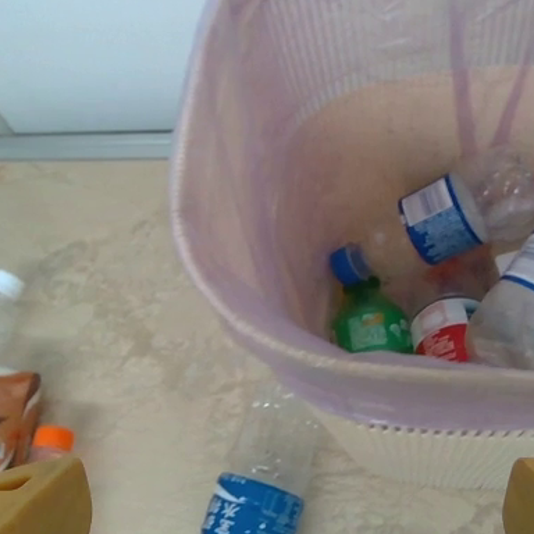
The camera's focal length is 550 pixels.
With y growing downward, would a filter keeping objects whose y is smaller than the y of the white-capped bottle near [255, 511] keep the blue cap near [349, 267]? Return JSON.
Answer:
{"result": "yes"}
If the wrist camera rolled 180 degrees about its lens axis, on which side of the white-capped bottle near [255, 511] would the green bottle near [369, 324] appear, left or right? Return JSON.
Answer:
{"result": "left"}
